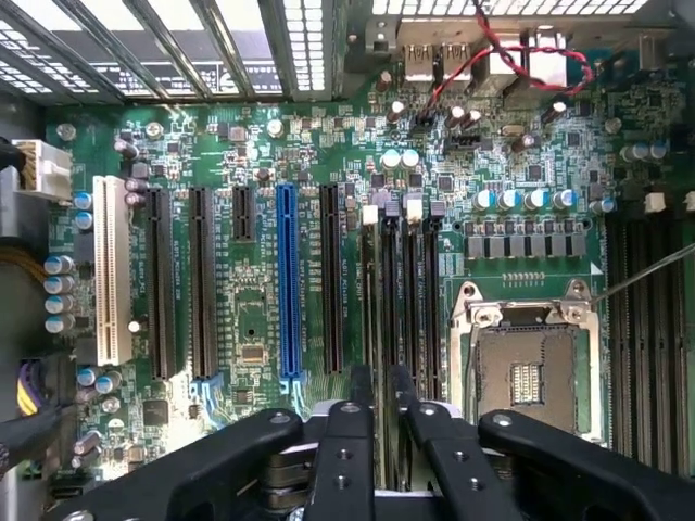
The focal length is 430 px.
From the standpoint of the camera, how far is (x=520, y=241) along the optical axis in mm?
209

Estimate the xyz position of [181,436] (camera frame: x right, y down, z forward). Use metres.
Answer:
(-0.081, 0.084, 0.208)

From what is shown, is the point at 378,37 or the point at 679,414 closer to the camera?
the point at 378,37

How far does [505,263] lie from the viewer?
0.21m

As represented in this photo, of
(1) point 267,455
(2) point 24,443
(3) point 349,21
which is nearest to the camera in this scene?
(1) point 267,455

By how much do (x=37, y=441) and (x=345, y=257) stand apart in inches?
5.54

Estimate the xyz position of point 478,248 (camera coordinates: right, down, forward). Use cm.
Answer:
(6.5, -0.9, 21.0)

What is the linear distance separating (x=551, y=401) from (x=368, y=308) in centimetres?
10.3

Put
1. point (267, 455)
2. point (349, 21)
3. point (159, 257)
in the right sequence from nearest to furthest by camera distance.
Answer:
point (267, 455) < point (349, 21) < point (159, 257)

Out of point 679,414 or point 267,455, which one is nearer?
point 267,455

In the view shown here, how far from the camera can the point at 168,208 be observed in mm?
206

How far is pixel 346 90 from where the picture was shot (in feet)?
0.69

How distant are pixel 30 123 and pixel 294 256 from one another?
14.0cm

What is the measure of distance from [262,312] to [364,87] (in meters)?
0.12

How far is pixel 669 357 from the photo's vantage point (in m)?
0.21

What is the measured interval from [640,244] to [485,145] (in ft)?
0.30

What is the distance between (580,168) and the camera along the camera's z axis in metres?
0.22

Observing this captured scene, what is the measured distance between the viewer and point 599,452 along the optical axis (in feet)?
0.30

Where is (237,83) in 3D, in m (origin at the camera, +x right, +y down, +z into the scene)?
(-0.049, -0.082, 0.192)

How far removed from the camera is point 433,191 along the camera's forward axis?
0.699 feet

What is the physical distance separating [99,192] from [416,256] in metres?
0.15

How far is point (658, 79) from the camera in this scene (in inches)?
8.61

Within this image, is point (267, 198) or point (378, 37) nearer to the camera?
point (378, 37)
